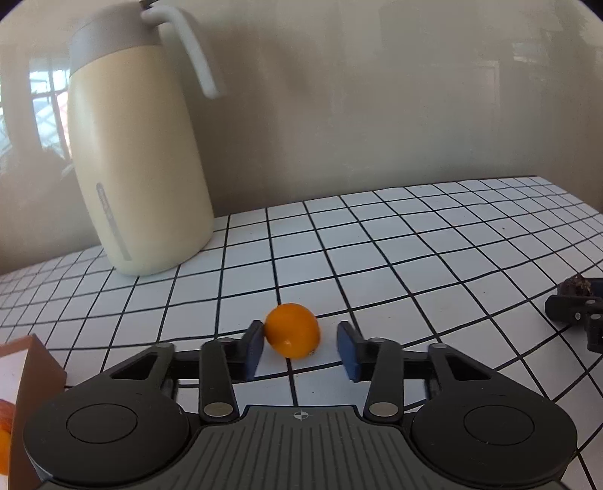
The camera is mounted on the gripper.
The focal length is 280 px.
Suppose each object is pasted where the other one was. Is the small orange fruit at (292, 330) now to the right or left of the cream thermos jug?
left
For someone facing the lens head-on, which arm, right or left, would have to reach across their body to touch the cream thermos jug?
left
